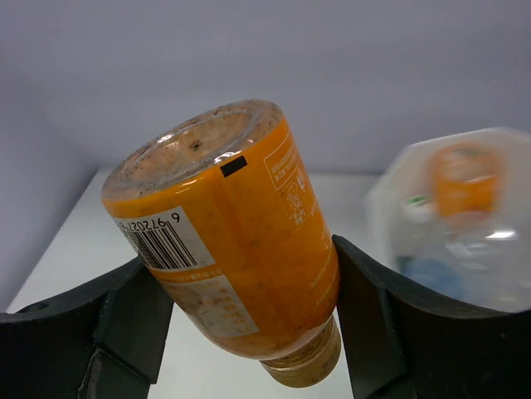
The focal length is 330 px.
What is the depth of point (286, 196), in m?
0.089
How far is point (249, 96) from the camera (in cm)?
61.5
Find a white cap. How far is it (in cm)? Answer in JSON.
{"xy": [417, 208], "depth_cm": 37.3}
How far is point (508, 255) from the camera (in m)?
0.362
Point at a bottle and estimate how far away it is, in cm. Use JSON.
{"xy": [214, 204], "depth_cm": 7.8}
